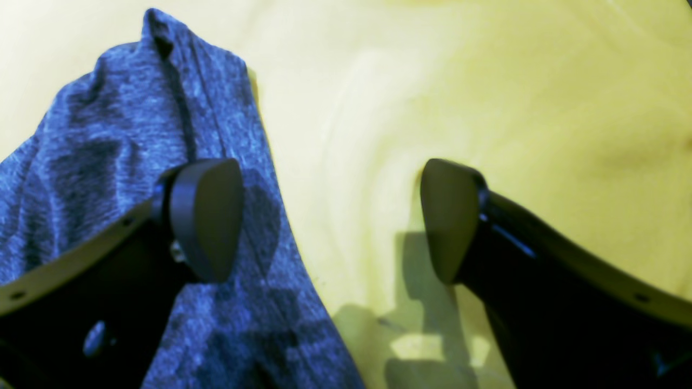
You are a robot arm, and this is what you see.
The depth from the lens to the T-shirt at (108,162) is one hundred twenty-seven millimetres.
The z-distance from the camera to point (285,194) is one hundred thirty-two millimetres.
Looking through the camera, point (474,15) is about one hundred thirty-three millimetres away.
